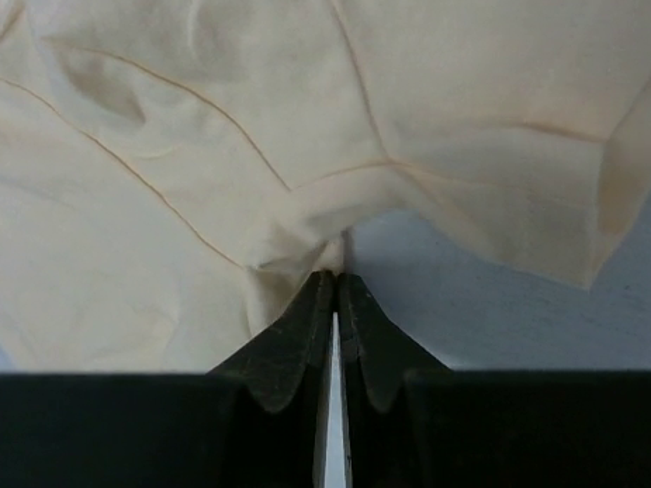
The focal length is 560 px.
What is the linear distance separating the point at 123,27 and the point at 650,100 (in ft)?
0.394

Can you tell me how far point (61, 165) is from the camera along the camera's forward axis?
17.1 cm

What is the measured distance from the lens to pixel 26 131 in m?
0.173

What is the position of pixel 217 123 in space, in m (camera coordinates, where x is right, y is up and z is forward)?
(-0.028, 0.032, 0.144)

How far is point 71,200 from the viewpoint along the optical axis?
6.98 inches

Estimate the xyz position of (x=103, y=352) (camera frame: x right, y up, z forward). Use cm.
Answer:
(-8.1, -3.9, 20.6)

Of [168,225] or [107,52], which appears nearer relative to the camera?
[107,52]

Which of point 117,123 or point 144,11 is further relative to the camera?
point 117,123

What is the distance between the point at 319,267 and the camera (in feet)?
0.498

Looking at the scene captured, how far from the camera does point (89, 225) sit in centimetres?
18.0

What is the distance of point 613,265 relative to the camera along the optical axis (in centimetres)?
11.9

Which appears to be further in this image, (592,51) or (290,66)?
(290,66)

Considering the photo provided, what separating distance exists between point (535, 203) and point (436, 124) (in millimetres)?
28

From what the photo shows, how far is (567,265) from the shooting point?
0.123m

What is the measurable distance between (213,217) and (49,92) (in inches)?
2.39

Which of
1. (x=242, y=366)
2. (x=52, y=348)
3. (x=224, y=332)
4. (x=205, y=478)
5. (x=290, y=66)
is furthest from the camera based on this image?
(x=52, y=348)

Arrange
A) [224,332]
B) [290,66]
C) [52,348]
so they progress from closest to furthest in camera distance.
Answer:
[290,66]
[224,332]
[52,348]

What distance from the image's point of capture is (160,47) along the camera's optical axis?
136 mm

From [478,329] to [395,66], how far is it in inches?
2.72

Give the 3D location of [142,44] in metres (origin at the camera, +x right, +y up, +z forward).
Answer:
(-0.046, 0.050, 0.137)

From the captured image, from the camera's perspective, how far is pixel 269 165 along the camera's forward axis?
0.471 feet

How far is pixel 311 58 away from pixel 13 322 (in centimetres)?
16.8
